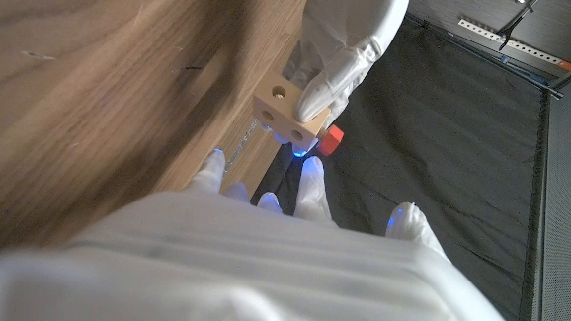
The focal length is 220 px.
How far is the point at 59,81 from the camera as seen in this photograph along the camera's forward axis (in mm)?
130

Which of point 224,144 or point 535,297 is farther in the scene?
point 535,297

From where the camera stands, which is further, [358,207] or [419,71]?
[419,71]

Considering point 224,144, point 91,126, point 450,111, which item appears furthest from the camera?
point 450,111

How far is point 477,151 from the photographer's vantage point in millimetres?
728

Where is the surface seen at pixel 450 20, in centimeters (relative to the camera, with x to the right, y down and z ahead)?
(111.4, -86.7, 150.4)

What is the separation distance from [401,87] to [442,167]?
0.295 metres

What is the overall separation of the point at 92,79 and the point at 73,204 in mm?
86

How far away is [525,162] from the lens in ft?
2.379

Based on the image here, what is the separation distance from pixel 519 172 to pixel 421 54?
503 millimetres

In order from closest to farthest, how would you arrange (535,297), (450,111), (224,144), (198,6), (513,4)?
(198,6) < (224,144) < (535,297) < (450,111) < (513,4)

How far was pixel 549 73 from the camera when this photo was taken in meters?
1.439

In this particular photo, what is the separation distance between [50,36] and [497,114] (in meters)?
1.106

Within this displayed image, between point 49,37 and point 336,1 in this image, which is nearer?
point 49,37

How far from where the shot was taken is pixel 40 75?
4.79 inches

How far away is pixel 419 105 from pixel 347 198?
16.73 inches

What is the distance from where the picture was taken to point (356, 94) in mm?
784

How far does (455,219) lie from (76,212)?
32.82 inches

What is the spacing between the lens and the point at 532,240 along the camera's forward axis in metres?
0.633

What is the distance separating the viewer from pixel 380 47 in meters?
0.187

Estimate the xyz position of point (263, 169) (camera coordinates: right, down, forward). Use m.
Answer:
(-0.059, 0.024, 0.601)

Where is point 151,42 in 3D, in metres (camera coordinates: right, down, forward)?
(-0.098, -0.080, 0.170)

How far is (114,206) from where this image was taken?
0.198 meters
